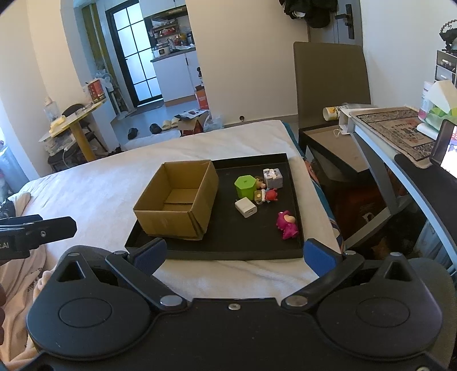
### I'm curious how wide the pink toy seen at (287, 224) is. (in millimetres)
approximately 40 mm

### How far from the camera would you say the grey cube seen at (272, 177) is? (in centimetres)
approximately 54.2 cm

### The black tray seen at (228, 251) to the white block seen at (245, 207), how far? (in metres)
approximately 0.116 m

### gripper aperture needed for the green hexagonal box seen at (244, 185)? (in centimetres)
approximately 5.0 cm

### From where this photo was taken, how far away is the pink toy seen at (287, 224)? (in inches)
approximately 17.2 in

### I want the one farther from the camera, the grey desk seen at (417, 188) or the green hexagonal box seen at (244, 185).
the green hexagonal box

